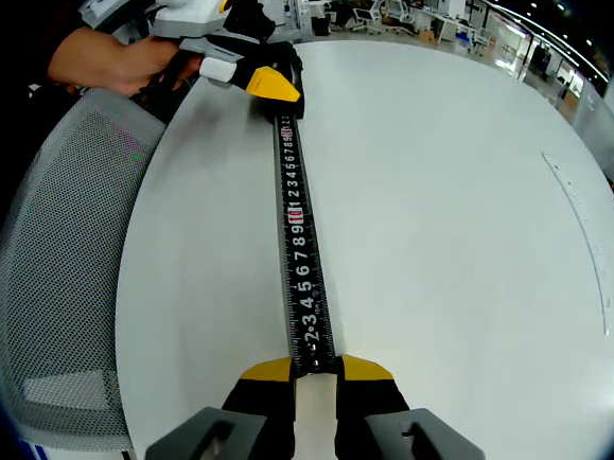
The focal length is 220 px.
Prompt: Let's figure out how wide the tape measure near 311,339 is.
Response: roughly 2.3cm

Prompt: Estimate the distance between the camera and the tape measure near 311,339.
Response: roughly 11.1cm

